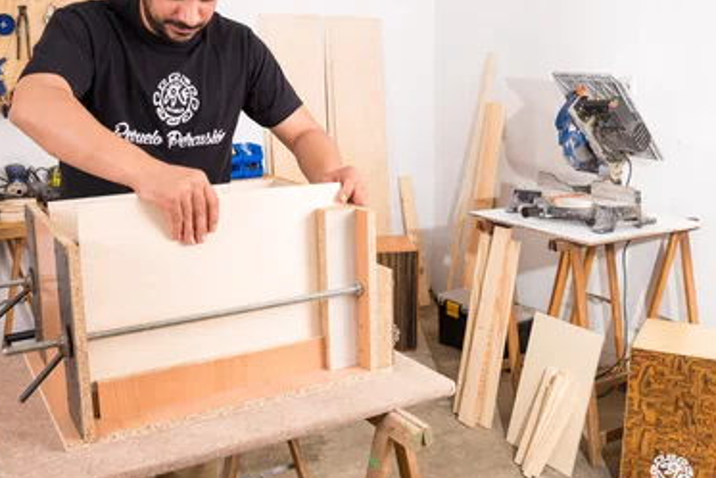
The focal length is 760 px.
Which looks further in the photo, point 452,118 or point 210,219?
point 452,118

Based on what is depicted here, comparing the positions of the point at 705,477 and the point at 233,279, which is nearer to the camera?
the point at 233,279

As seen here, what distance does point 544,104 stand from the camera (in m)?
3.71

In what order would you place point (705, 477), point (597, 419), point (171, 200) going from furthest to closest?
point (597, 419)
point (705, 477)
point (171, 200)

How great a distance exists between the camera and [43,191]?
3.29 m

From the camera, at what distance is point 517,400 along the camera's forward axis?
9.57 ft

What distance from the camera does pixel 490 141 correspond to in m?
3.96

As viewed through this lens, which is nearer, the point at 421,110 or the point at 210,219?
the point at 210,219

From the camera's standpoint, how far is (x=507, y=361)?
3.56 m

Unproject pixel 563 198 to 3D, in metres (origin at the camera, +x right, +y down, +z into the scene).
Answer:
(0.81, -0.16, 2.94)

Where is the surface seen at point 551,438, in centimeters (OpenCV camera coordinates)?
(69, 71, 270)

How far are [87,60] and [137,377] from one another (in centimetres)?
72

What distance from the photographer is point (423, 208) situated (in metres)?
4.69

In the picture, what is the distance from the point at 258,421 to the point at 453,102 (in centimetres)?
332

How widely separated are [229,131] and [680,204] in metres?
2.05

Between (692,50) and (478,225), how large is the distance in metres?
1.08

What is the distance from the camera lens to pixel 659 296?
9.87 feet

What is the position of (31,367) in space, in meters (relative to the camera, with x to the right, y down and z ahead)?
(-0.68, 0.27, 1.60)

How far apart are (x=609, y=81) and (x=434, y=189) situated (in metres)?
1.94

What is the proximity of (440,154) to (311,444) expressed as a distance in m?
2.23

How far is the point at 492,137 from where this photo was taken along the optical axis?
13.0 feet

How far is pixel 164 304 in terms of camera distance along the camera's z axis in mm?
1353

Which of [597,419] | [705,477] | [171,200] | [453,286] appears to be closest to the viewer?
[171,200]
